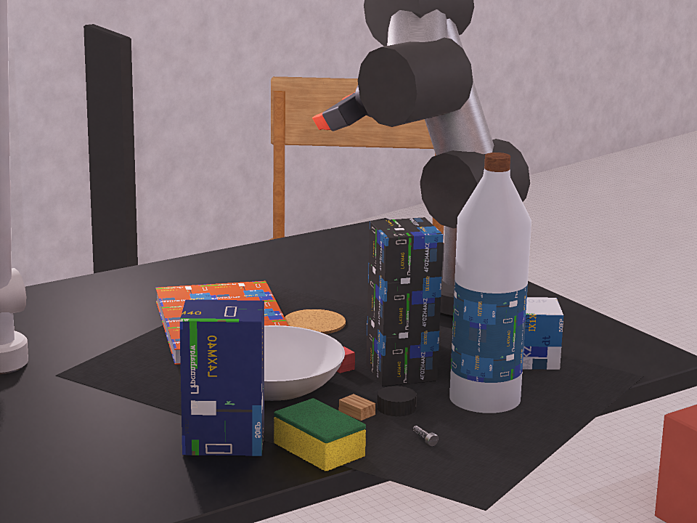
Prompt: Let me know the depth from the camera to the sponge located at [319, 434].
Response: 1.65 m.

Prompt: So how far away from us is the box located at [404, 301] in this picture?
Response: 1.84 m.

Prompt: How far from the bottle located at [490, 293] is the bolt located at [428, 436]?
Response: 0.19 m.

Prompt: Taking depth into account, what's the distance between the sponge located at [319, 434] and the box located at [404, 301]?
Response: 0.26 m.

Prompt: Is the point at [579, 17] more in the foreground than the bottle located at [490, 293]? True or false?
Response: False.

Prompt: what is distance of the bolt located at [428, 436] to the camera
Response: 1.71 m.

